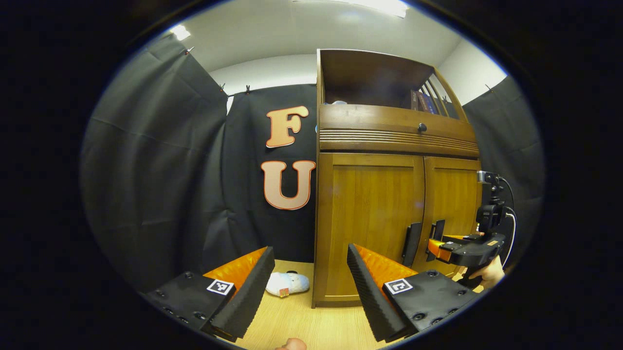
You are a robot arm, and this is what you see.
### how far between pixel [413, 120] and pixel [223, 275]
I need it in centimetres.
about 52.3 cm

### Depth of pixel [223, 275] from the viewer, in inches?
about 3.0 in

